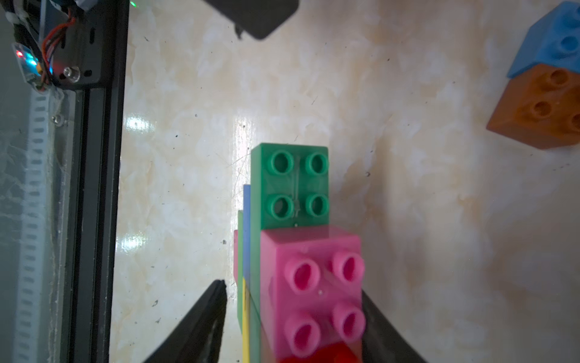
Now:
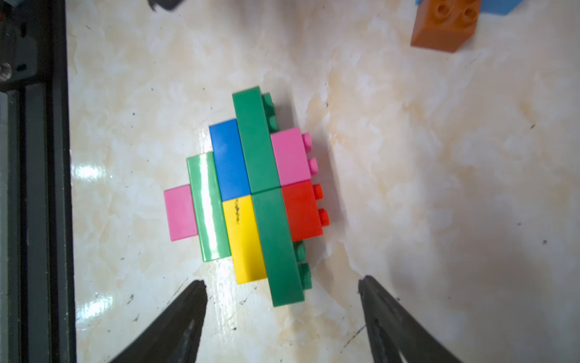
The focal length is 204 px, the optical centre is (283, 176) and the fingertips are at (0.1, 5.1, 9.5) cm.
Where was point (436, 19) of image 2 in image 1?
[530, 117]
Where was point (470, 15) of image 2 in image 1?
[576, 124]
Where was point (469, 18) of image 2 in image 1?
[575, 127]
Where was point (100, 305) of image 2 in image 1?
[131, 299]
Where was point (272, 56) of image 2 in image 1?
[319, 106]
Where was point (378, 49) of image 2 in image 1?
[443, 123]
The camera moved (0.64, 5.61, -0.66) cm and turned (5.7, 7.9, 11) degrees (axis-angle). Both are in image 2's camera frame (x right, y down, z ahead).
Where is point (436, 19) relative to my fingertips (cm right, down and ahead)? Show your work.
Match in image 1: (530, 117)
Lens distortion: small, but non-square pixels can throw off triangulation
Depth by eye ≈ 13.3 cm
Right of the camera ≈ 10.0 cm
Down from the camera ≈ -9.6 cm
From the fingertips = (right, down, depth) - fingertips = (10.0, -9.6, 13.3) - (0.1, 5.1, 9.5) = (9.9, -14.7, 3.8) cm
Between the fingers? no
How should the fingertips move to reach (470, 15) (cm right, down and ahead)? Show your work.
Match in image 1: (576, 124)
Lens distortion: small, but non-square pixels can throw off triangulation
Depth by eye ≈ 13.3 cm
Right of the camera ≈ 12.2 cm
Down from the camera ≈ -9.8 cm
From the fingertips = (right, down, depth) - fingertips = (12.2, -9.8, 13.3) - (0.1, 5.1, 9.5) = (12.1, -14.9, 3.8) cm
Between the fingers? no
